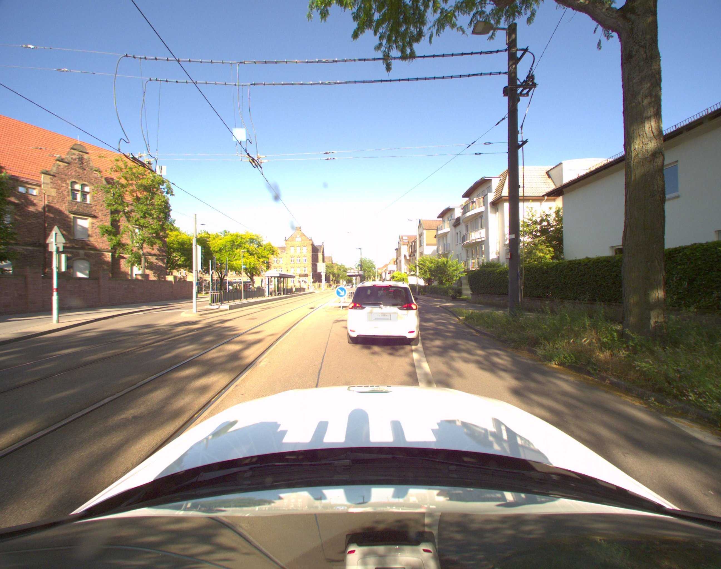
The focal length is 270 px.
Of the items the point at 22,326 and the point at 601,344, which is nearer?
the point at 601,344

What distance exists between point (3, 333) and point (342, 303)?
1373 centimetres

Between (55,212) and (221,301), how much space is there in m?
27.6

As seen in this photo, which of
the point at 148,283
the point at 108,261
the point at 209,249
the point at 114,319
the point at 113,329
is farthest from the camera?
the point at 209,249

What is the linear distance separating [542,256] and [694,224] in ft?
19.7

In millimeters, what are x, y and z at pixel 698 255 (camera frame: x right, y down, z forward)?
(7872, -647, 6387)

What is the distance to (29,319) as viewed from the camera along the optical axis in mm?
12840

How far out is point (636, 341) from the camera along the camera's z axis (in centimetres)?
443

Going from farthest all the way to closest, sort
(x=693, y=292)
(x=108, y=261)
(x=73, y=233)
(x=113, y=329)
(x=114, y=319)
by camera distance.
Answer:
(x=108, y=261), (x=73, y=233), (x=114, y=319), (x=113, y=329), (x=693, y=292)

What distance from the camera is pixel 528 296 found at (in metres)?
12.9

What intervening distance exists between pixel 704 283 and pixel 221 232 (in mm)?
66890

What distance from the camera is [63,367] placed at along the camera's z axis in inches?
215

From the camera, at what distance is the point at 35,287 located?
50.9 ft

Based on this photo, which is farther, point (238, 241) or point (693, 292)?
point (238, 241)

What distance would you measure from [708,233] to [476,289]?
1003 centimetres

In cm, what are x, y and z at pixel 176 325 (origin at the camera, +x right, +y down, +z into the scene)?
(-789, 174, 1124)

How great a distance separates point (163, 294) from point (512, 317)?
106 ft

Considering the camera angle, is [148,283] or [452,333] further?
[148,283]

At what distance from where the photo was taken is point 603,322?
17.5 ft

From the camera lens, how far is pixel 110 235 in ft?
98.5

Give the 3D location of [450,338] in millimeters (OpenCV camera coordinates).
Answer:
(2402, 1556, 7667)

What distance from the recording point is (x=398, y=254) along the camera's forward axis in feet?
235

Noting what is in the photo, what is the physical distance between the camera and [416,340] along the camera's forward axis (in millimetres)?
6440
